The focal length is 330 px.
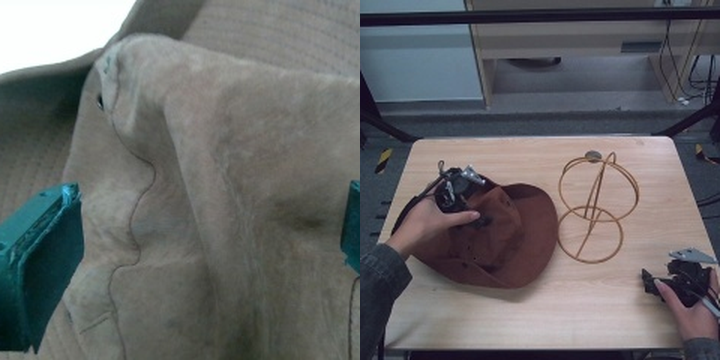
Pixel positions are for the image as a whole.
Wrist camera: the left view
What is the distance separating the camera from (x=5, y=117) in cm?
17.8

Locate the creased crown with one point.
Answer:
(249, 186)

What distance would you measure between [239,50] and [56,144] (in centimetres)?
12.6

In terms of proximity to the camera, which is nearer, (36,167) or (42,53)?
(36,167)

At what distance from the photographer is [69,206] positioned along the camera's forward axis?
3.43 inches

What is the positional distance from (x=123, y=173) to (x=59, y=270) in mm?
72

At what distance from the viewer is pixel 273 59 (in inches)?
7.74

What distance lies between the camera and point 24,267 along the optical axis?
0.066 m

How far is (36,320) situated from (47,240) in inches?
0.69

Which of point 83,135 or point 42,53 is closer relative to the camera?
point 83,135

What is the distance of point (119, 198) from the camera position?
14.5 centimetres

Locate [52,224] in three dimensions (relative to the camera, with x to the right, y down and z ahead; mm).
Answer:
(-31, 11, 78)

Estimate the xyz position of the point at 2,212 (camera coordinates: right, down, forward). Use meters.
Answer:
(-0.105, 0.019, 0.191)

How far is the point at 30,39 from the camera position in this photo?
0.842 feet

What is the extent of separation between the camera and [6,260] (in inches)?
2.46

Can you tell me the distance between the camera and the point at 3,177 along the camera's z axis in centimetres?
19.1

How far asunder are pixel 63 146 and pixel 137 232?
0.321 feet
